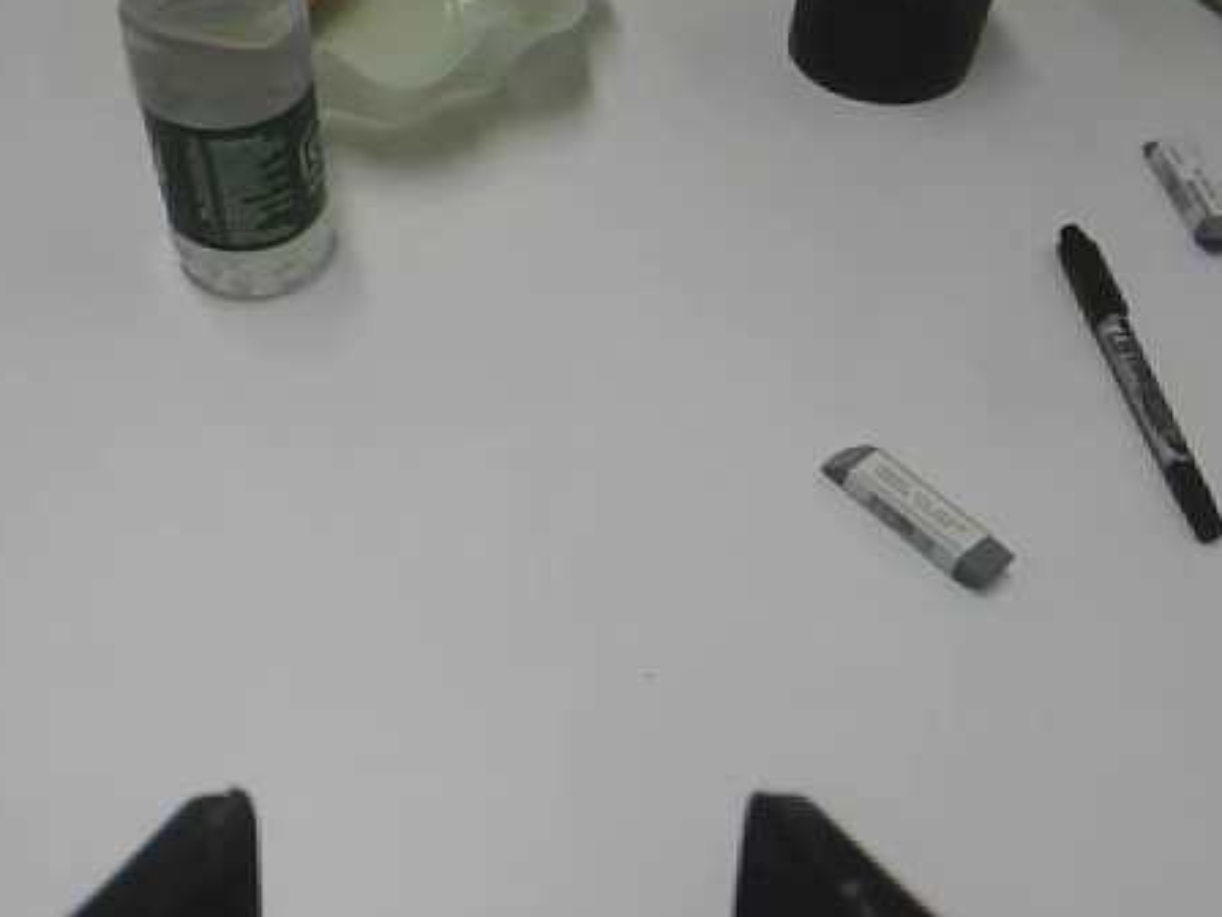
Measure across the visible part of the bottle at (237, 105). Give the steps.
True size ~ 5.6 cm
Edges: (144, 117), (314, 96)
Size in pixels = sqrt((314 - 144)**2 + (117 - 96)**2) = 171 px
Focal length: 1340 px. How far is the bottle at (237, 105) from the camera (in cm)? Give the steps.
Distance from the camera = focal length * true size / size in pixels = 1340 * 5.6 / 171 = 43.9 cm
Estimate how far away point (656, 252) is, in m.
0.51
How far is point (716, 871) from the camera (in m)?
0.36
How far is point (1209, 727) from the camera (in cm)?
38.7
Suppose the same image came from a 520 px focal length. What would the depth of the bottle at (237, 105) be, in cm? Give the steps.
Distance from the camera = focal length * true size / size in pixels = 520 * 5.6 / 171 = 17.0 cm
